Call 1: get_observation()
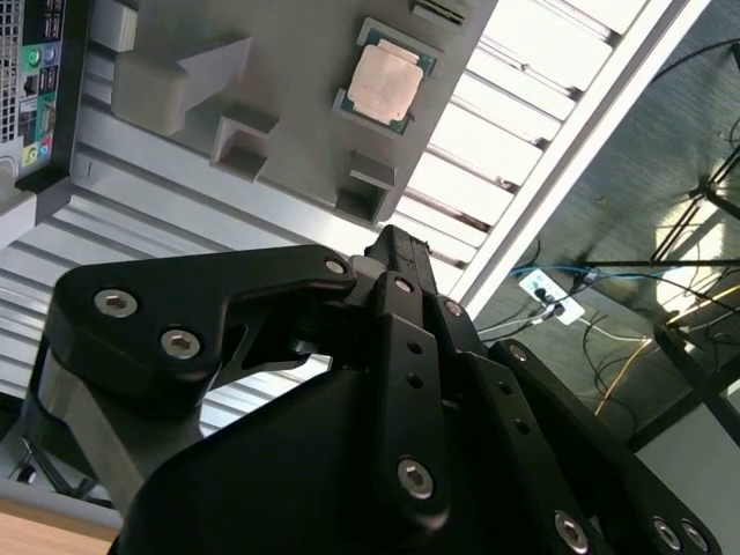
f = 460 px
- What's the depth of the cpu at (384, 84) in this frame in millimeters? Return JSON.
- {"result_mm": 308}
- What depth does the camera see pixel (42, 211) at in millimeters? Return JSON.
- {"result_mm": 337}
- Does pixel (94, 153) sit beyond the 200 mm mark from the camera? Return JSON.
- {"result": true}
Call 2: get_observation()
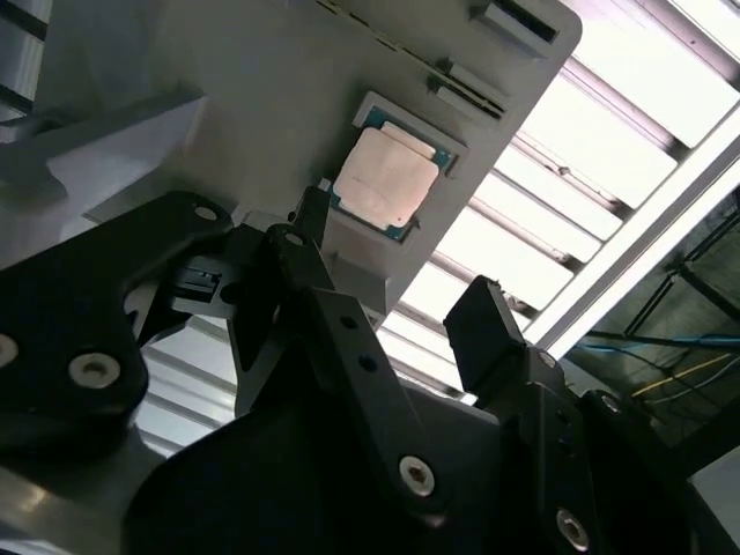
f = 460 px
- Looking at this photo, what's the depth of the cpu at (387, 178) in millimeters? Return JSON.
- {"result_mm": 226}
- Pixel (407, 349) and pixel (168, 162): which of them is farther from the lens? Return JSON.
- {"result": "pixel (407, 349)"}
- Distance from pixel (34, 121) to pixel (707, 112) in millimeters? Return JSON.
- {"result_mm": 329}
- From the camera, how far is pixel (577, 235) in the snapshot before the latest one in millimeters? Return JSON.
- {"result_mm": 1290}
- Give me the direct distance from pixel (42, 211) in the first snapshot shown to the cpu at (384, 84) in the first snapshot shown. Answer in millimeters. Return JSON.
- {"result_mm": 268}
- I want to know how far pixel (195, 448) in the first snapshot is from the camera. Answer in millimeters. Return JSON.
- {"result_mm": 61}
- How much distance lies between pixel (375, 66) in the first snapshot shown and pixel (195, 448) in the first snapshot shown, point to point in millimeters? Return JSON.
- {"result_mm": 292}
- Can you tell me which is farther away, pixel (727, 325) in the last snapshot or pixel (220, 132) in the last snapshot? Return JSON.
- {"result": "pixel (727, 325) in the last snapshot"}
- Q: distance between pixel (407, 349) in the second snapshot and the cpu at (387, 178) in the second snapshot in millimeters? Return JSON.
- {"result_mm": 126}
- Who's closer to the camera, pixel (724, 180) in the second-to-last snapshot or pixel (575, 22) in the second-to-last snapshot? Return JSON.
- {"result": "pixel (575, 22) in the second-to-last snapshot"}
